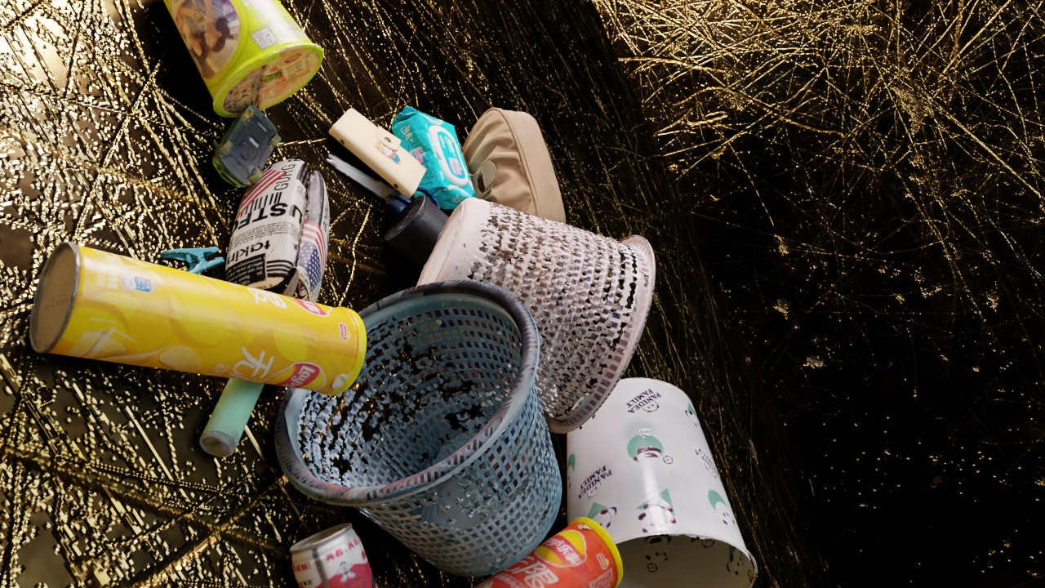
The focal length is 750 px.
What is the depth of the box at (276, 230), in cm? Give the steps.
Edge pixels: (289, 159), (289, 296)
Real size parallel to the image plane ≈ 12.0 cm
Size in pixels = 296 - 159 = 137 px
Depth = focal length · real size / size in pixels = 750 · 12.0 / 137 = 65.7 cm
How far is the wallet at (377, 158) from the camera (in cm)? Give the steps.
Edge pixels: (341, 116), (419, 183)
Real size parallel to the image plane ≈ 12.1 cm
Size in pixels = √((419 - 341)² + (183 - 116)²) = 103 px
Depth = focal length · real size / size in pixels = 750 · 12.1 / 103 = 88.1 cm
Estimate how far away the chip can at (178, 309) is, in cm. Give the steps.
Edge pixels: (35, 294), (367, 343)
Real size parallel to the image plane ≈ 23.5 cm
Size in pixels = √((367 - 35)² + (343 - 294)²) = 336 px
Depth = focal length · real size / size in pixels = 750 · 23.5 / 336 = 52.5 cm
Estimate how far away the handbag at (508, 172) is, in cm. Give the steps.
Edge pixels: (487, 110), (564, 221)
Real size parallel to the image plane ≈ 18.7 cm
Size in pixels = √((564 - 487)² + (221 - 110)²) = 135 px
Depth = focal length · real size / size in pixels = 750 · 18.7 / 135 = 103.9 cm
